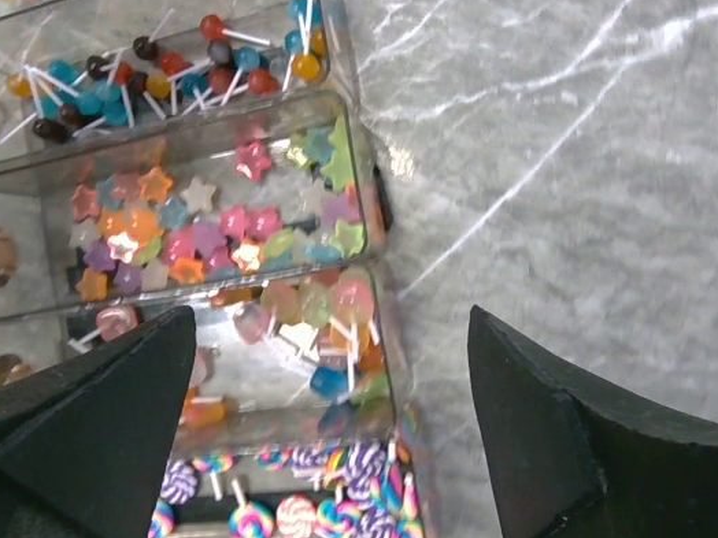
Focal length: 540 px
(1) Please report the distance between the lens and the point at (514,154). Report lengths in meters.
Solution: about 0.281 meters
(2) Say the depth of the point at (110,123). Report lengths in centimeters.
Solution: about 33.0 centimeters
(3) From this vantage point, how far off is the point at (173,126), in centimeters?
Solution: about 26.7 centimeters
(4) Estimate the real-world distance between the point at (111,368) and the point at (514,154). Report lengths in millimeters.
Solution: about 235 millimeters
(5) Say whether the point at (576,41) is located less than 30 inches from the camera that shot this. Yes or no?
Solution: yes
